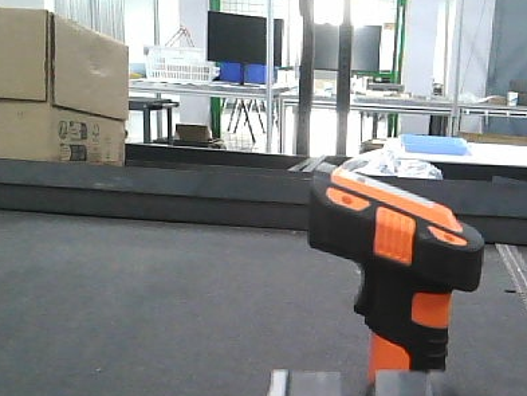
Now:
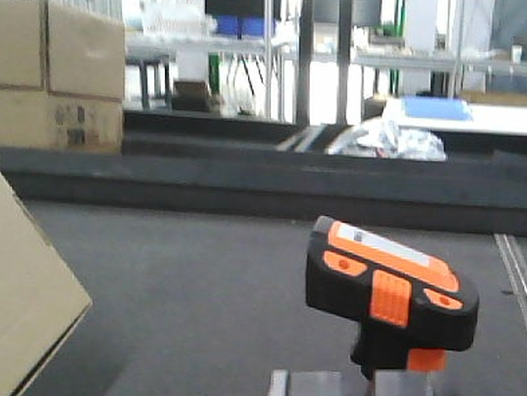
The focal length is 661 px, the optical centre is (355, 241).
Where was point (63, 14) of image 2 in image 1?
[69, 29]
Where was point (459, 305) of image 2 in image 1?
[464, 242]
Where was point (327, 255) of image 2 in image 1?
[331, 191]
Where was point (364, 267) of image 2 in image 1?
[367, 204]
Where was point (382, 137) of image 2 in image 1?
[382, 166]
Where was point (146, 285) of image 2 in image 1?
[145, 282]
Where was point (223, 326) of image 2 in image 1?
[222, 317]
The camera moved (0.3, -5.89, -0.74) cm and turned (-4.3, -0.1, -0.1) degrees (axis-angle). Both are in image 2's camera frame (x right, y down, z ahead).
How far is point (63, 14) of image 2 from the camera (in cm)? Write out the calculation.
Match in image 1: (69, 29)
Lens distortion: small
Without the rotation = (69, 29) rotated by (4.3, 0.1, 0.1) degrees = (63, -27)
Parallax in y = -27 − 14 = -41 px
Pixels from centre = -27 − 241 = -268 px
Depth = (focal length × move down − pixels from centre × move ahead) / parallax = (661 × (-5.89) − (-268) × (-0.74)) / (-41) = (-3893.29 − 198.32) / (-41) = -4091.61 / (-41) = 99.8 cm
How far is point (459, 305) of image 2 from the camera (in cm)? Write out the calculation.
Match in image 1: (464, 242)
Lens distortion: small
Without the rotation = (464, 242) rotated by (4.3, 0.1, 0.1) degrees = (466, 192)
Parallax in y = 192 − 305 = -113 px
Pixels from centre = 192 − 241 = -49 px
Depth = (focal length × move down − pixels from centre × move ahead) / parallax = (661 × (-5.89) − (-49) × (-0.74)) / (-113) = (-3893.29 − 36.26) / (-113) = -3929.55 / (-113) = 34.8 cm
